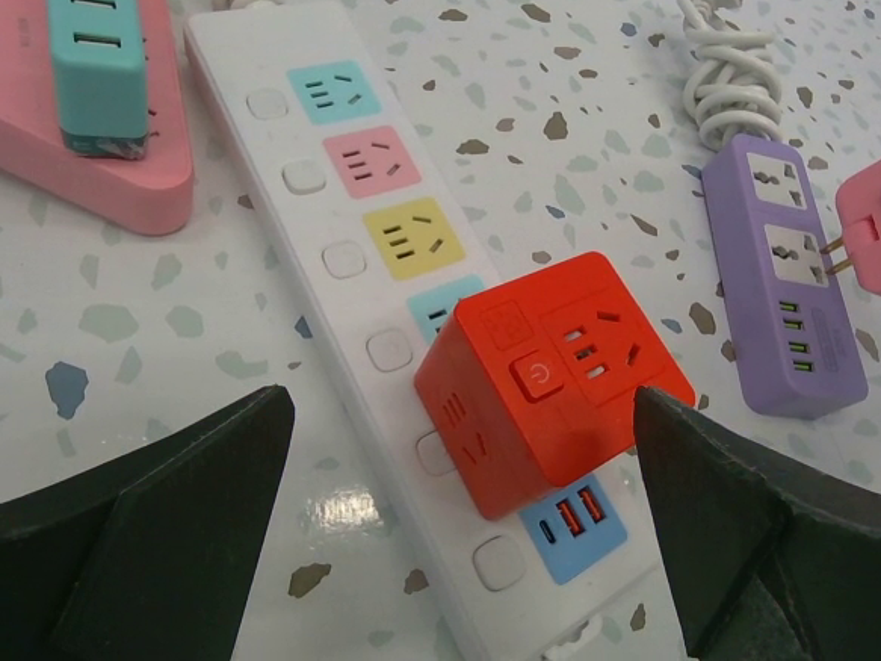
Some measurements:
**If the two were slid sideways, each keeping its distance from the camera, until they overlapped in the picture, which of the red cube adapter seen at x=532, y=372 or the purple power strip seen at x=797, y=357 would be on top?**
The red cube adapter.

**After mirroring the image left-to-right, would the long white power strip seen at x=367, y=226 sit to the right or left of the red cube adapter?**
Right.

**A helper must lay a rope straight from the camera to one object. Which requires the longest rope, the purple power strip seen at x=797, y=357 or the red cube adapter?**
The purple power strip.

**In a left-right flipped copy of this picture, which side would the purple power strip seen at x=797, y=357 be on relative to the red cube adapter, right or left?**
Left.

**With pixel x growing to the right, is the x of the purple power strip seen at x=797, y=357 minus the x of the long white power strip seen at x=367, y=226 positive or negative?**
Positive.

